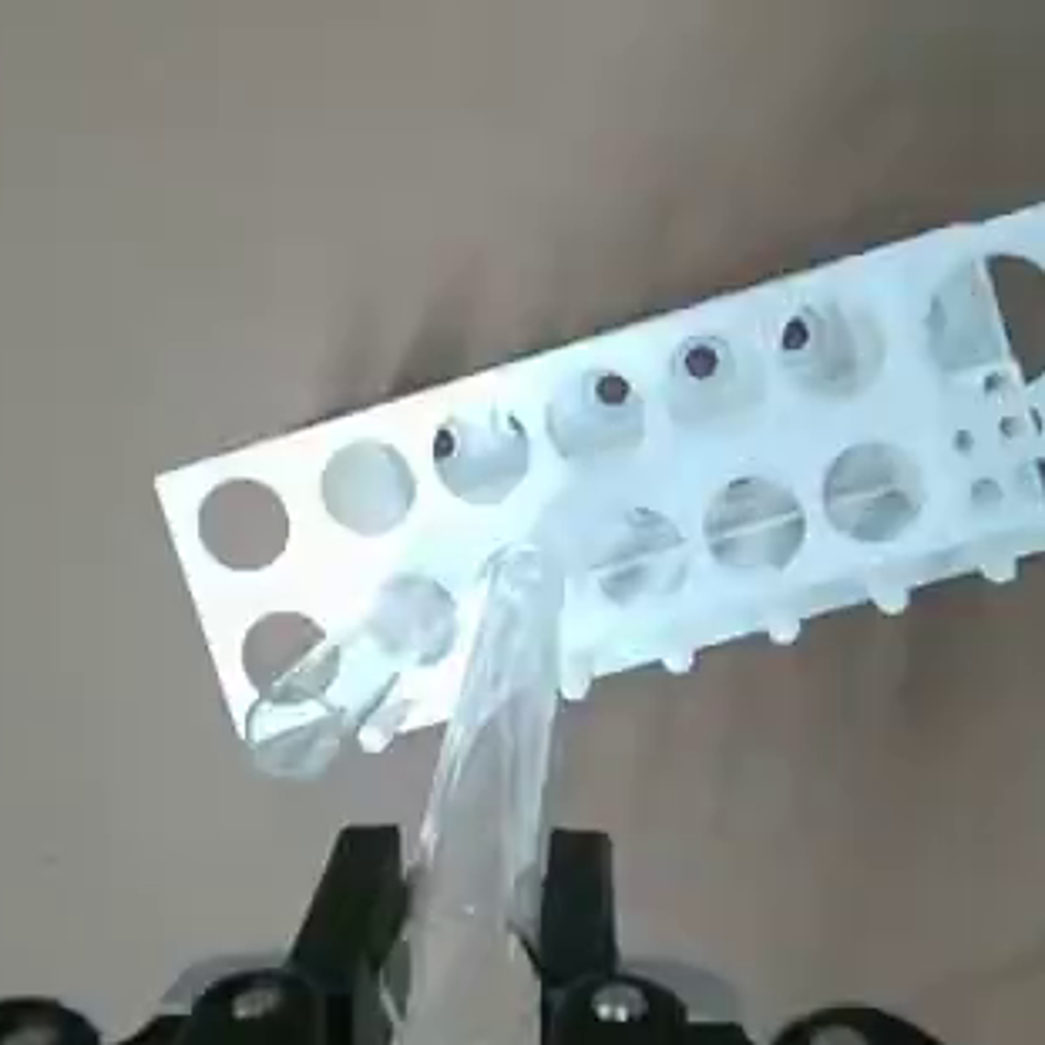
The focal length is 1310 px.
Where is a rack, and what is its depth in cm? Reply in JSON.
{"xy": [640, 492], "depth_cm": 30.3}
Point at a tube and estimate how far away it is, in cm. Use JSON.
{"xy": [485, 777], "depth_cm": 16.0}
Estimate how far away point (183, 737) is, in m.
0.423
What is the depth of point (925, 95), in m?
0.377
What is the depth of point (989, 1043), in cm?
41.4
